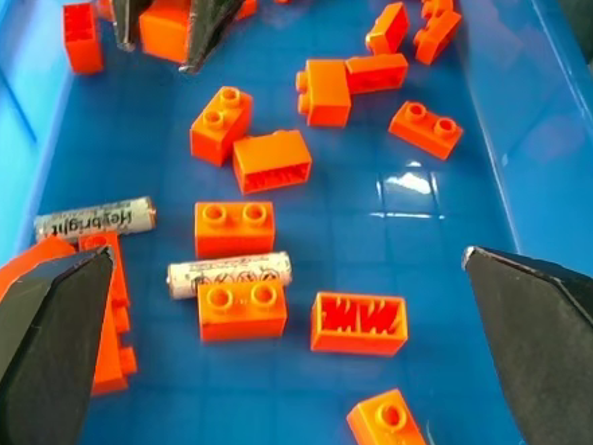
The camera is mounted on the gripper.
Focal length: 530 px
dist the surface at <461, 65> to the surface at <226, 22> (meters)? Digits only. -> 0.151
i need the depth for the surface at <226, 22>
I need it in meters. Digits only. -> 0.193
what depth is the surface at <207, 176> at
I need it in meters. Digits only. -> 0.236
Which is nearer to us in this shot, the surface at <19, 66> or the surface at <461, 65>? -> surface at <19, 66>
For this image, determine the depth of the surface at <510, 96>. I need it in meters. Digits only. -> 0.249
